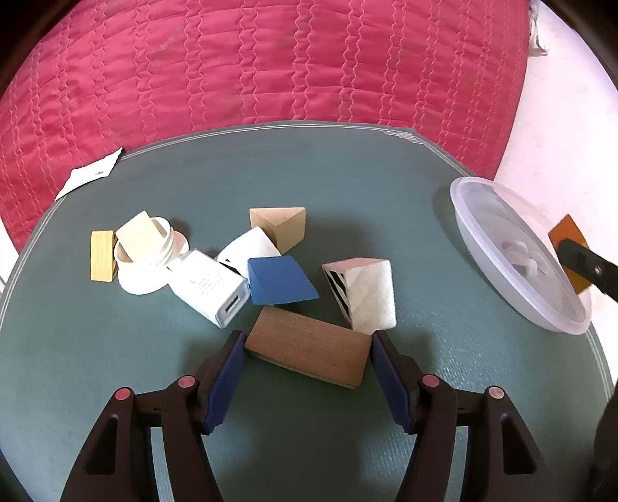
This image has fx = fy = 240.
- camera distance the surface at column 406, row 156 minus the brown block at column 309, row 351: 22.1 cm
- camera distance the surface at column 502, row 173 minus the surface at column 274, row 281: 51.6 cm
- camera distance the surface at column 466, row 286 minus the surface at column 255, row 345: 5.3 cm
